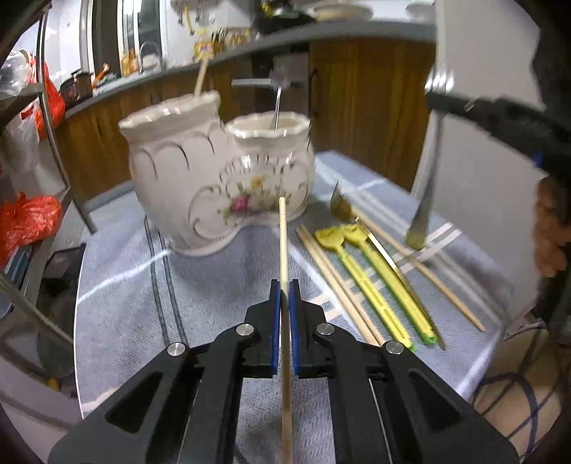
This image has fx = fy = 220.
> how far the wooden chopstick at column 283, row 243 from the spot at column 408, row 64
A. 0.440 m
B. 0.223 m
A. 0.440 m
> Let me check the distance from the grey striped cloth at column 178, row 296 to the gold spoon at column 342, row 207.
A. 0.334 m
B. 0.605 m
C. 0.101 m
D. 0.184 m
D. 0.184 m
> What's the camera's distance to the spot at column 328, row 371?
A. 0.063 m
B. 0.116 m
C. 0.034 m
A. 0.063 m
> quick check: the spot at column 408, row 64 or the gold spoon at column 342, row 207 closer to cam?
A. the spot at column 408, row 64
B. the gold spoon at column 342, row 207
B. the gold spoon at column 342, row 207
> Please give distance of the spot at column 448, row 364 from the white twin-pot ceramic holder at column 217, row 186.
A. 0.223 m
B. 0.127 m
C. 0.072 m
A. 0.223 m
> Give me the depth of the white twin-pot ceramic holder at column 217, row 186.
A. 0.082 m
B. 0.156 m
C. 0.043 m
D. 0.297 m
B. 0.156 m
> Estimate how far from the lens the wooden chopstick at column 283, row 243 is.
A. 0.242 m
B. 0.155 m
B. 0.155 m
